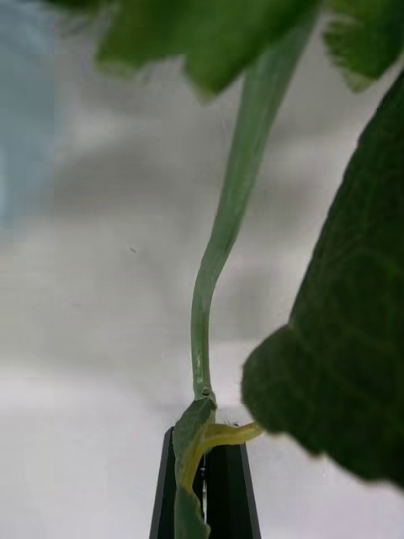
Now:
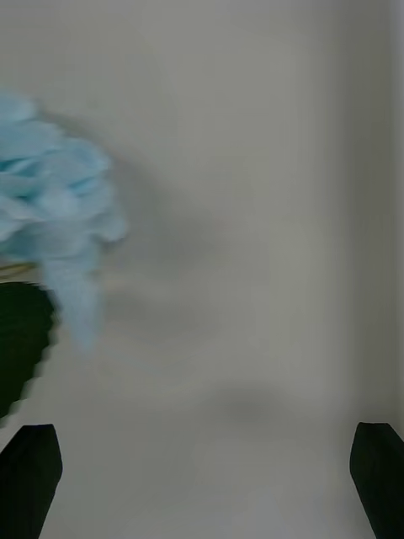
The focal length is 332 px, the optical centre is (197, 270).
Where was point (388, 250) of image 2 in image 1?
out of view
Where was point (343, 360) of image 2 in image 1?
out of view
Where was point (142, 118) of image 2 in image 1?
out of view
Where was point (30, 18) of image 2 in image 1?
out of view
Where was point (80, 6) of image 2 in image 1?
out of view
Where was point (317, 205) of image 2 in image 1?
out of view
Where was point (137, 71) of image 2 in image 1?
out of view
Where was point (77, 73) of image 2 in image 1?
out of view
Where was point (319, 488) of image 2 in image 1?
out of view
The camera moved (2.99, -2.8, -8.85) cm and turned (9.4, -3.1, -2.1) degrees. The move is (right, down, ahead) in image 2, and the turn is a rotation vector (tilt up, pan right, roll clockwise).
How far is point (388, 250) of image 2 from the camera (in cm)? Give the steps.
Same point in image 1: out of view, so can't triangulate
Depth: about 14.6 cm
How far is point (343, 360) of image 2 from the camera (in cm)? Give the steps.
Same point in image 1: out of view, so can't triangulate
Depth: about 16.1 cm
